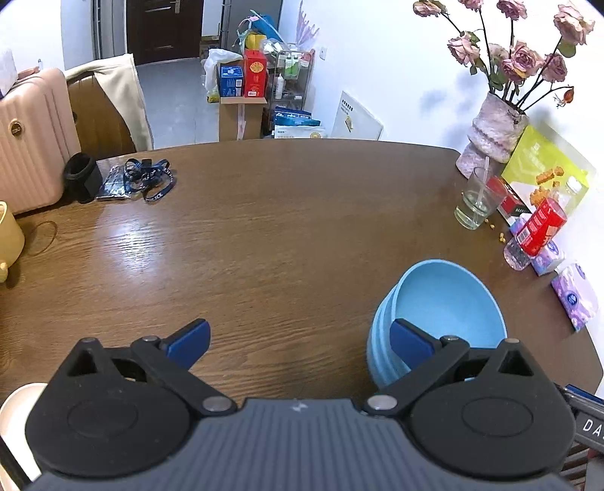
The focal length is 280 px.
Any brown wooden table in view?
yes
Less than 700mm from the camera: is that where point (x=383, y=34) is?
no
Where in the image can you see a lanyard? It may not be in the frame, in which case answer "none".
(x=151, y=178)
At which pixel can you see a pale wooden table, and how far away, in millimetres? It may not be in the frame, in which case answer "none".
none
